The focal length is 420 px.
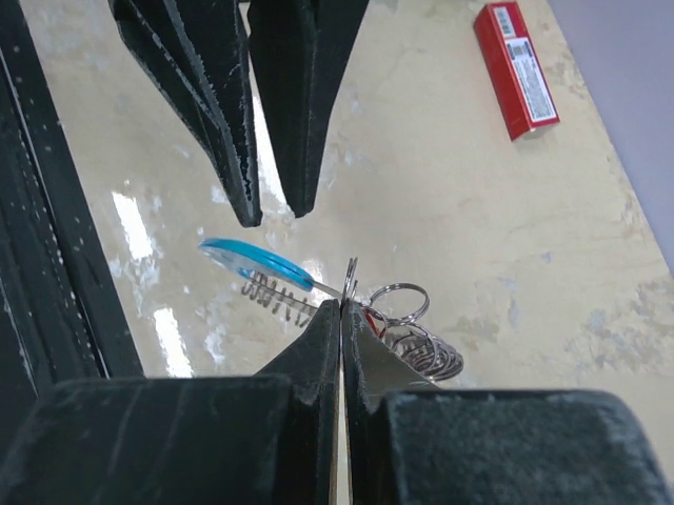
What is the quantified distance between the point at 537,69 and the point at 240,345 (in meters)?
0.526

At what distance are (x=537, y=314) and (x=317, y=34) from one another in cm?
52.4

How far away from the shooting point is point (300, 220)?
0.509 metres

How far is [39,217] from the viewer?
456 mm

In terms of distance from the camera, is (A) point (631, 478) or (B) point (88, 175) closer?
(A) point (631, 478)

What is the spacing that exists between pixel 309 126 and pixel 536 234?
1.680 feet

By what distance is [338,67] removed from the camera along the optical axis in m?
0.122

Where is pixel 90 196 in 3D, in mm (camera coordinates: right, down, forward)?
(-293, -72, 472)

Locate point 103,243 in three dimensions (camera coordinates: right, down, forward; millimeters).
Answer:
(-274, -17, 466)

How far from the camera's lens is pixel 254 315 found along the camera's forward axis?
1.587 feet

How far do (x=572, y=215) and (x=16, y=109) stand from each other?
71.5cm

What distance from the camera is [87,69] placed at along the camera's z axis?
1.615 feet

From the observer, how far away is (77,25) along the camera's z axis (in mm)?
498

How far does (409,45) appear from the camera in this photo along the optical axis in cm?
57.3

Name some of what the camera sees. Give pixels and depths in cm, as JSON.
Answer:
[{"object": "long red box", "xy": [516, 67], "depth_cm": 54.8}]

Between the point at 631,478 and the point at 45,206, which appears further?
the point at 45,206

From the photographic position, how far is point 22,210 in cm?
45.4

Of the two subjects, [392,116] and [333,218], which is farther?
[392,116]
